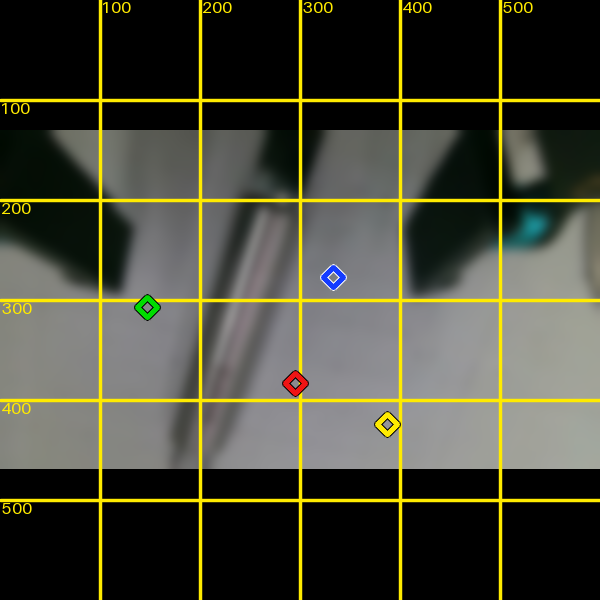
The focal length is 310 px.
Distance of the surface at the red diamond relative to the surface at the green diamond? approx. 66 mm
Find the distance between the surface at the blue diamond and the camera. approx. 118 mm
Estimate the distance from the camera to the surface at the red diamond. approx. 128 mm
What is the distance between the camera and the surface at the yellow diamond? approx. 133 mm
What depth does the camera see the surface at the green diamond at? approx. 119 mm
